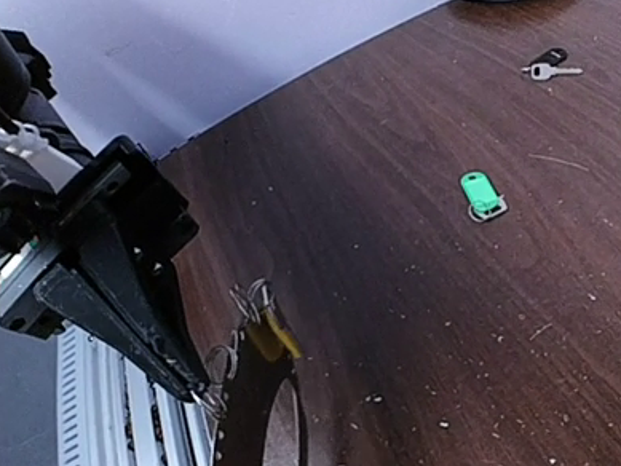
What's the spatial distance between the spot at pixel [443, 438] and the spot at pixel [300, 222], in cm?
24.8 cm

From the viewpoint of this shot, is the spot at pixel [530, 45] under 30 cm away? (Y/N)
N

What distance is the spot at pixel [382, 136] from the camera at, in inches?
21.2 in

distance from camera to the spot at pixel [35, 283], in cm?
20.8 cm

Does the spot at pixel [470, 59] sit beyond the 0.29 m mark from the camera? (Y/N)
Y

